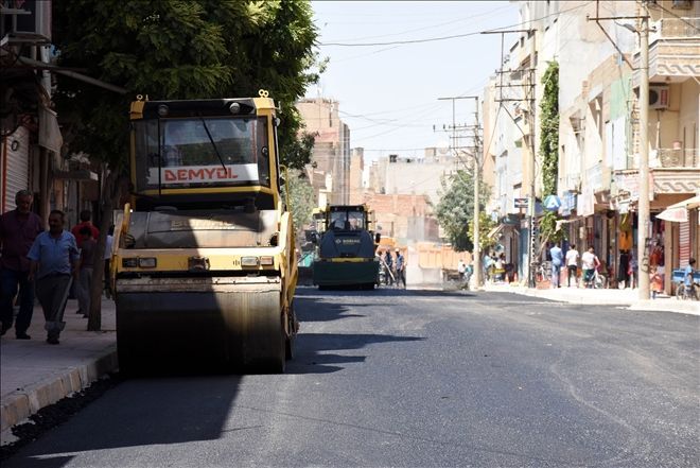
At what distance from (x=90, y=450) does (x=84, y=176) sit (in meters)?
22.8

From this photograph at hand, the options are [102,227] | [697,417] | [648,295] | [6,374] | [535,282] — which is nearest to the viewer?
[697,417]

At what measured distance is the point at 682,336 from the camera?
19.8m

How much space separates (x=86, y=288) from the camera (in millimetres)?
23938

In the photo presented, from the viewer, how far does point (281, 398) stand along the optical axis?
11.8 metres

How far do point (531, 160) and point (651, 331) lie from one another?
42142mm

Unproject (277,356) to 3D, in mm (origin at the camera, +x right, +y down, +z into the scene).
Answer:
(-744, 1249, 13852)

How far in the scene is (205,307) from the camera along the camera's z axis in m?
13.6

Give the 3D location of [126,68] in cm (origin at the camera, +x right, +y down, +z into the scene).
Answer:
(-351, -260, 2125)

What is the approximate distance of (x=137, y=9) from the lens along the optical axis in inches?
837

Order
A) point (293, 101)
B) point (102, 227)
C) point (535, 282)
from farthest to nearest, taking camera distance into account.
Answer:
point (535, 282) → point (293, 101) → point (102, 227)

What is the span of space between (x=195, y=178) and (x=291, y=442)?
6480 mm

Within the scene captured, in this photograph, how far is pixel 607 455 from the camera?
29.0 ft

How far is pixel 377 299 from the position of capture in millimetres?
33781

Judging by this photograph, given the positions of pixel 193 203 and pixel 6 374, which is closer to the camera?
pixel 6 374

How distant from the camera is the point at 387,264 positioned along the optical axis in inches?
2837

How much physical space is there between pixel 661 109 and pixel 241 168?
1244 inches

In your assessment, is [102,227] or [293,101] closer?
[102,227]

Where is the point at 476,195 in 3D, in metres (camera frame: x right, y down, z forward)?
(6.72, -2.02, 71.75)

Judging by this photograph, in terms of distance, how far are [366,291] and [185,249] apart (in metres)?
30.3

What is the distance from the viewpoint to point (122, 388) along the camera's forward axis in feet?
42.9

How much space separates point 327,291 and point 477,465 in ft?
119

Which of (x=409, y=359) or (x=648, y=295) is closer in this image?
(x=409, y=359)
